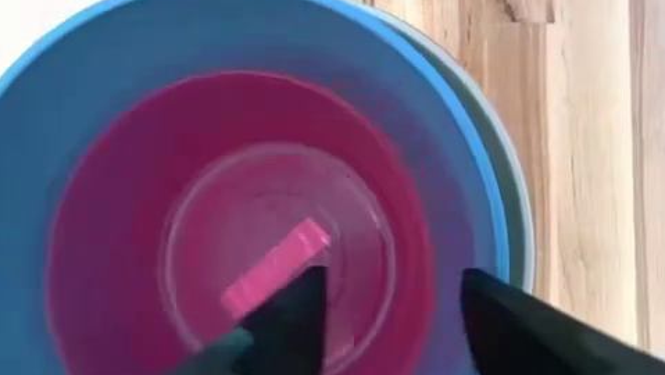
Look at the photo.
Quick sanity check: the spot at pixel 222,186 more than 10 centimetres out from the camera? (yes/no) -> Yes
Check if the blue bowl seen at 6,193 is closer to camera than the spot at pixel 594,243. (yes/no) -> Yes
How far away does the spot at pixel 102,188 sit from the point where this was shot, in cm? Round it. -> 15
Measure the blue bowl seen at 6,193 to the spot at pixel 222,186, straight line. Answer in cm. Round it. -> 6
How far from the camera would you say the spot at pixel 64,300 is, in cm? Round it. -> 15
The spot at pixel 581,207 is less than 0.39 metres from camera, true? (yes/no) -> Yes
